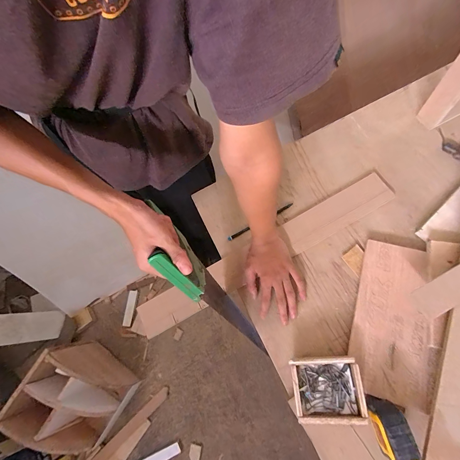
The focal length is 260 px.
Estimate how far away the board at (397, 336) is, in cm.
48.7
